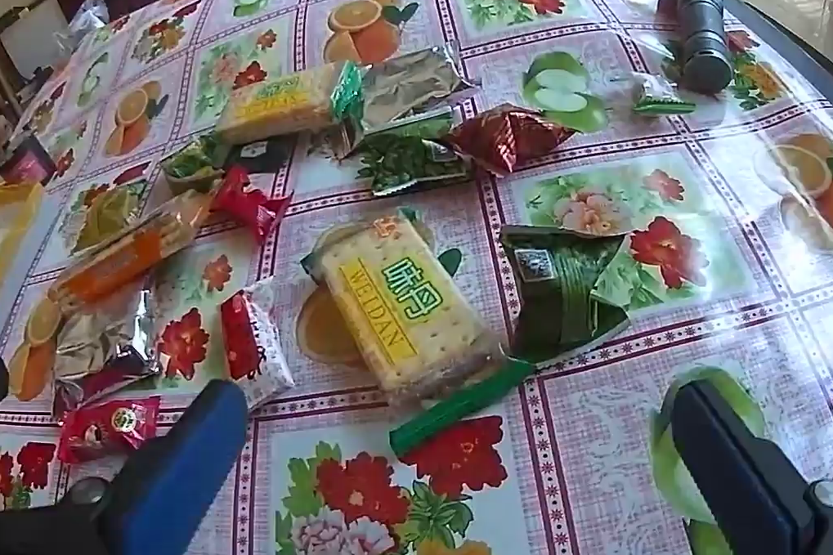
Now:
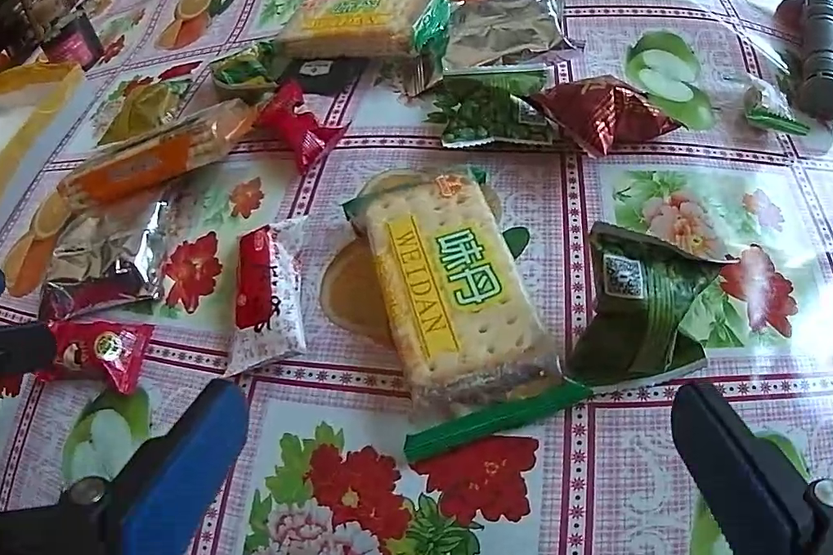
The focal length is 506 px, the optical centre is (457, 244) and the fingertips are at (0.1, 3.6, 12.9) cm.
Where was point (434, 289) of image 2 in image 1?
[387, 311]
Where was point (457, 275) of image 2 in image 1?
[404, 296]
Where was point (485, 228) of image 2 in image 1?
[421, 255]
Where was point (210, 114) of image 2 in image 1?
[171, 207]
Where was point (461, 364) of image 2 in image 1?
[421, 365]
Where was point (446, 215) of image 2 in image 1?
[387, 251]
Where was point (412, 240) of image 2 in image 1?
[362, 277]
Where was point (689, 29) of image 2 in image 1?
[575, 44]
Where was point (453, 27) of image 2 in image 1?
[365, 90]
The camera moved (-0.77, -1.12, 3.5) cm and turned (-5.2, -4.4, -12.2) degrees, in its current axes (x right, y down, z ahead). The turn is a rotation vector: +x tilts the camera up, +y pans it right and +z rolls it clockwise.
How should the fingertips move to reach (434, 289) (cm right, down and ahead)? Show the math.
Same point in image 1: (387, 311)
Lens distortion: small
Corrected for the turn = (387, 311) rotated by (5.2, 4.4, 12.2) degrees = (419, 253)
Disparity in y = 253 - 289 = -36 px
Pixels from centre = 253 - 244 = 9 px
Depth = (focal length * move down - pixels from centre * move ahead) / disparity = (506 * (-1.12) - 9 * 3.5) / (-36) = (-566.72 - 31.5) / (-36) = -598.22 / (-36) = 16.6 cm
Right of the camera = (x - centre x) * depth / focal length = (434 - 457) * 16.6 / 506 = -0.8 cm
Down from the camera = (y - centre y) * depth / focal length = (289 - 244) * 16.6 / 506 = 1.5 cm
From the fingertips = (right, down, depth) - fingertips = (-0.8, 1.5, 16.6) - (0.1, 3.6, 12.9) = (-0.9, -2.1, 3.7) cm
Is that point where the fingertips would close? no
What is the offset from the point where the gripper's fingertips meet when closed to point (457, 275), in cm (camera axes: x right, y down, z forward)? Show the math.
Same point in image 1: (404, 296)
Lens distortion: small
Corrected for the turn = (404, 296) rotated by (5.2, 4.4, 12.2) degrees = (438, 242)
Disparity in y = 242 - 275 = -33 px
Pixels from centre = 242 - 244 = -2 px
Depth = (focal length * move down - pixels from centre * move ahead) / disparity = (506 * (-1.12) - (-2) * 3.5) / (-33) = (-566.72 - (-7)) / (-33) = -559.72 / (-33) = 17.0 cm
Right of the camera = (x - centre x) * depth / focal length = (457 - 457) * 17.0 / 506 = 0.0 cm
Down from the camera = (y - centre y) * depth / focal length = (275 - 244) * 17.0 / 506 = 1.0 cm
From the fingertips = (right, down, depth) - fingertips = (0.0, 1.0, 17.0) - (0.1, 3.6, 12.9) = (-0.1, -2.6, 4.1) cm
Is that point where the fingertips would close? no
